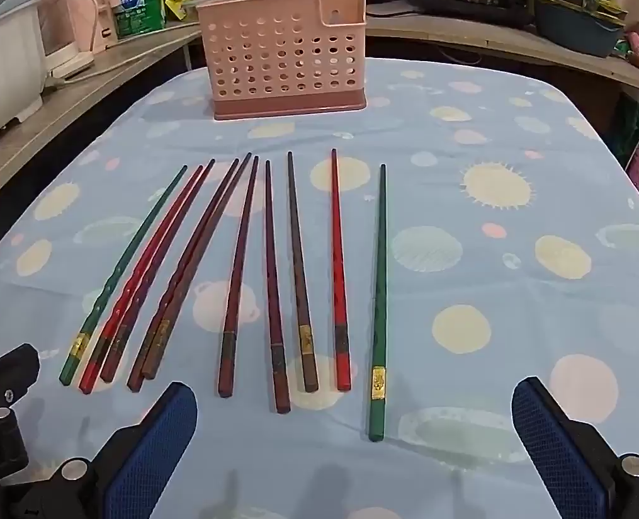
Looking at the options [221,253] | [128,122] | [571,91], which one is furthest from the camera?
[571,91]

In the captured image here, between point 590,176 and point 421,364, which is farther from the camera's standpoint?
point 590,176

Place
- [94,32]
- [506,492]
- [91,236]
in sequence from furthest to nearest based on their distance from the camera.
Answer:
1. [94,32]
2. [91,236]
3. [506,492]

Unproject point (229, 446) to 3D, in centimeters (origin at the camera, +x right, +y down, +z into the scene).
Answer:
(-4.8, 9.4, 17.9)

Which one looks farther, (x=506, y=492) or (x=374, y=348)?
(x=374, y=348)

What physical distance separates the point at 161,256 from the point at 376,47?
620mm

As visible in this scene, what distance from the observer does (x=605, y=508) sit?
0.05 metres

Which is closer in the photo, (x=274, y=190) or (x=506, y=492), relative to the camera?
(x=506, y=492)

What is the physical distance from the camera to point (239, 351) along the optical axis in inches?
8.65

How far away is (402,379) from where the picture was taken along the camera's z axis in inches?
7.78

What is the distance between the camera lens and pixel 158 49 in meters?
0.55

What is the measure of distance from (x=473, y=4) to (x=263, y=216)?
80.7 centimetres

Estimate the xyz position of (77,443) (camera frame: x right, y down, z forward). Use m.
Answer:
(-0.146, 0.105, 0.179)

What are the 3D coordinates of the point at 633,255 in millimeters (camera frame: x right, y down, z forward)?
(253, -7, 241)

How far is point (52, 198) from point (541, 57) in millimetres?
837

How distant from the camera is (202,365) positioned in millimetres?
215

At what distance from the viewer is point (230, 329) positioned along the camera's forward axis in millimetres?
227

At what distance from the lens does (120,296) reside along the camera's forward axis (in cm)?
25.9

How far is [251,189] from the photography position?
327 mm

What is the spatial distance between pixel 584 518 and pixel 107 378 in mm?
245

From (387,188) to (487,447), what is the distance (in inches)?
8.57

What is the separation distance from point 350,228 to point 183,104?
0.36m

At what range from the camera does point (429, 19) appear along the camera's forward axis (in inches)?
28.84
